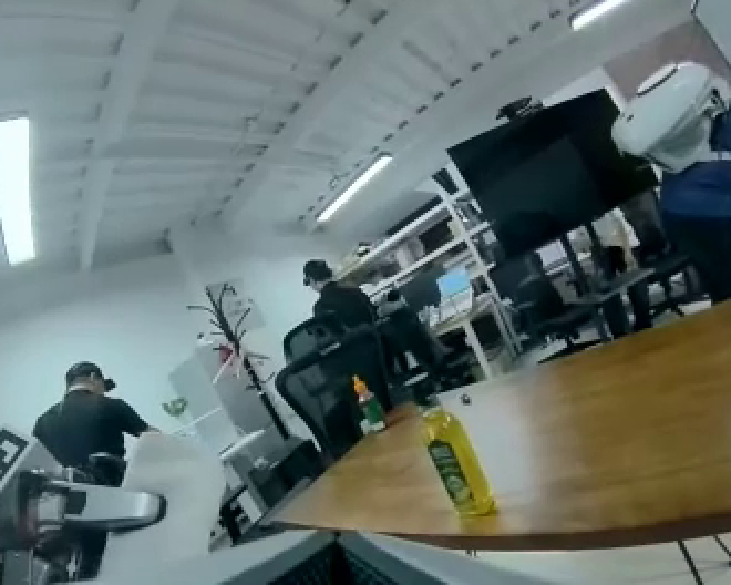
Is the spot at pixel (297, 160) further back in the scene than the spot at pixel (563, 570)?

yep

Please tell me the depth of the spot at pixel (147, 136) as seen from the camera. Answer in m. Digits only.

2.11

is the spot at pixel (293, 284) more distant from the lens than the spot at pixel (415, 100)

yep

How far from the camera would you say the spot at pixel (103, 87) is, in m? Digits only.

1.57

